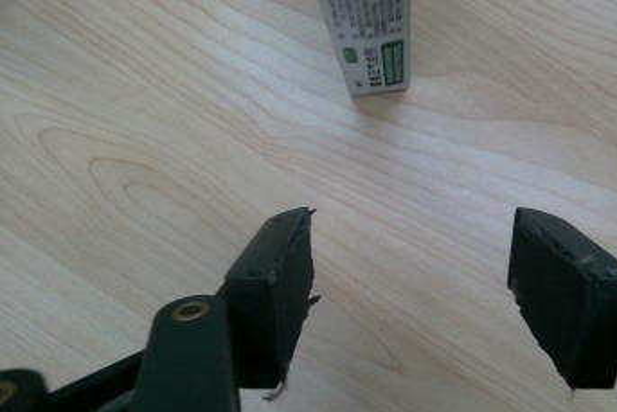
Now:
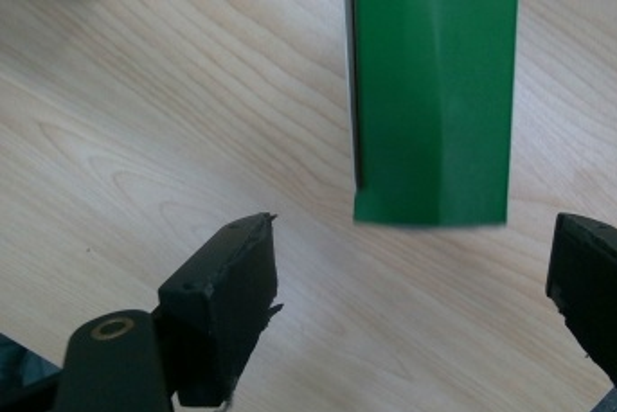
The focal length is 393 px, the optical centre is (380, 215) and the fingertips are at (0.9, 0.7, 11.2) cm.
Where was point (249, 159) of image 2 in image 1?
[197, 102]
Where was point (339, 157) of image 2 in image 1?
[296, 93]
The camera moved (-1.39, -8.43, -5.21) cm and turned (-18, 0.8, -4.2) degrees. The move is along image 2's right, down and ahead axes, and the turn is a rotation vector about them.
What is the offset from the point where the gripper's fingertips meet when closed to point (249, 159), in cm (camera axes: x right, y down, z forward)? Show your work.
Same point in image 1: (197, 102)
Lens distortion: small
With the camera's turn undone = (197, 102) rotated by (18, -0.8, 4.2) degrees = (174, -69)
Disparity in y = -69 − 159 = -228 px
Pixels from centre = -69 − 215 = -284 px
Depth = (focal length × move down − pixels from centre × move ahead) ÷ disparity = (393 × (-8.43) − (-284) × (-5.21)) ÷ (-228) = (-3312.99 − 1479.64) ÷ (-228) = -4792.63 ÷ (-228) = 21.0 cm
Right of the camera = (x − centre x) × depth ÷ focal length = (249 − 380) × 21.0 ÷ 393 = -7.0 cm
Down from the camera = (y − centre y) × depth ÷ focal length = (159 − 215) × 21.0 ÷ 393 = -3.0 cm
From the fingertips = (right, down, depth) − fingertips = (-7.0, -3.0, 21.0) − (0.9, 0.7, 11.2) = (-7.9, -3.7, 9.8) cm
Between the fingers? no
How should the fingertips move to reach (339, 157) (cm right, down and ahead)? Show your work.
Same point in image 1: (296, 93)
Lens distortion: small
With the camera's turn undone = (296, 93) rotated by (18, -0.8, 4.2) degrees = (291, -71)
Disparity in y = -71 − 157 = -228 px
Pixels from centre = -71 − 215 = -286 px
Depth = (focal length × move down − pixels from centre × move ahead) ÷ disparity = (393 × (-8.43) − (-286) × (-5.21)) ÷ (-228) = (-3312.99 − 1490.06) ÷ (-228) = -4803.05 ÷ (-228) = 21.1 cm
Right of the camera = (x − centre x) × depth ÷ focal length = (339 − 380) × 21.1 ÷ 393 = -2.2 cm
Down from the camera = (y − centre y) × depth ÷ focal length = (157 − 215) × 21.1 ÷ 393 = -3.1 cm
From the fingertips = (right, down, depth) − fingertips = (-2.2, -3.1, 21.1) − (0.9, 0.7, 11.2) = (-3.1, -3.8, 9.9) cm
Between the fingers? no
